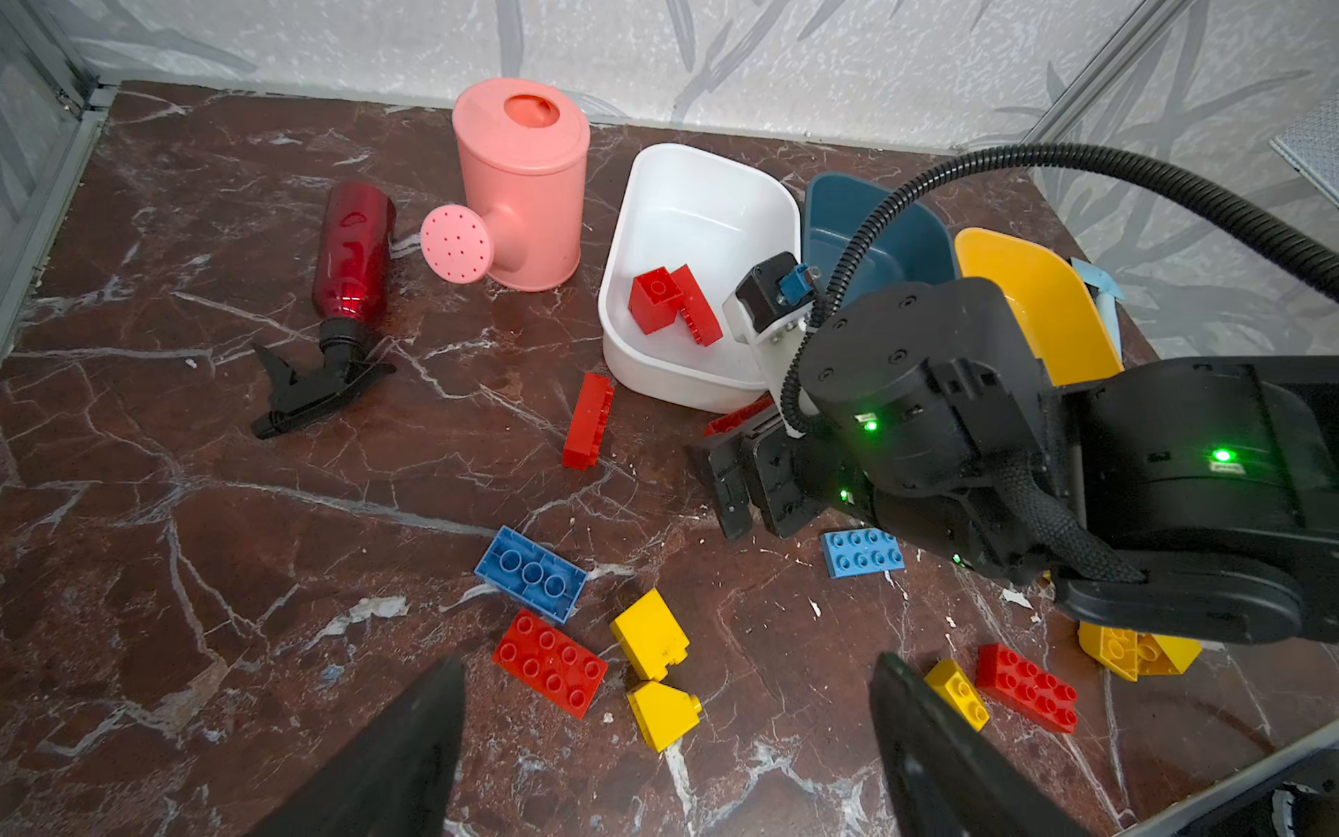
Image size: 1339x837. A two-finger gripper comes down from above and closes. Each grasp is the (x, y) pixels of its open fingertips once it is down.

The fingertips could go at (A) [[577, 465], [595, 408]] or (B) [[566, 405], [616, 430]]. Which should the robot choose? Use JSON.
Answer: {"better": "B", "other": "too_narrow"}

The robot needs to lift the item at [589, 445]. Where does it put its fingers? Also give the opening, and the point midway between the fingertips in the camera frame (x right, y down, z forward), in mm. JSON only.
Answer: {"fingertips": [[560, 421], [616, 436]], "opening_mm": 45, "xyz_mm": [-61, 9, 366]}

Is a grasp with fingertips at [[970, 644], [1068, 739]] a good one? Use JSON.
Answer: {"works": true}

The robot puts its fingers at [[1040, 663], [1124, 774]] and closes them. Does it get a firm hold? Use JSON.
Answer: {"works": false, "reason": "slips"}

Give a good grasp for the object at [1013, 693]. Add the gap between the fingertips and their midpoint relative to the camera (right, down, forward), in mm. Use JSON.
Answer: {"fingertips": [[1017, 727], [1020, 650]], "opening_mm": 54, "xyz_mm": [268, 193, 357]}

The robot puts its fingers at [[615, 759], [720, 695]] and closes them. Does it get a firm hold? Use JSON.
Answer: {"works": true}

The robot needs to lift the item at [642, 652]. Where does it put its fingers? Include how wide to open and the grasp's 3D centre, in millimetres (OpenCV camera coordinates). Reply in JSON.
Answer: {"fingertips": [[606, 684], [694, 646]], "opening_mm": 62, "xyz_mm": [-10, 150, 304]}

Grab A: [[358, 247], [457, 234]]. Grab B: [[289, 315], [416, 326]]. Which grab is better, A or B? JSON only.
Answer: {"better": "B", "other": "finger_hits_object"}

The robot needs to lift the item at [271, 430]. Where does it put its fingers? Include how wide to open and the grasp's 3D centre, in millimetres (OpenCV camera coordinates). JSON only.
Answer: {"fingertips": [[306, 311], [406, 306]], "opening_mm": 67, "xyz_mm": [-237, -77, 360]}

